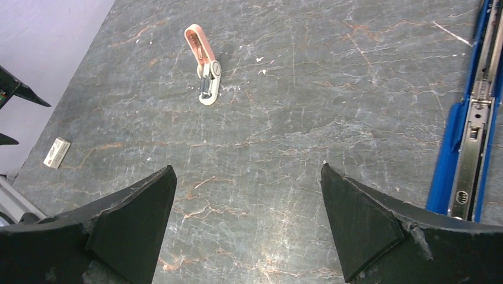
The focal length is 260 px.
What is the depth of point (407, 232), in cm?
6.8
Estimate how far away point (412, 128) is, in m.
0.252
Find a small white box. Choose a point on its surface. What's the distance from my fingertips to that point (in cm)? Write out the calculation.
Where the fingertips would meet: at (247, 171), depth: about 15.0 cm
Small white box: at (60, 147), depth: about 50.1 cm
Forward = object depth - fingertip depth = 50.1 - 15.0 = 35.1 cm
Right of the fingertips: about -37.3 cm
Down from the fingertips: about -0.7 cm
Straight-line distance = sqrt(forward^2 + right^2 + down^2) = sqrt(35.1^2 + (-37.3)^2 + (-0.7)^2) = 51.2 cm
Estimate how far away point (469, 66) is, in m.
0.247
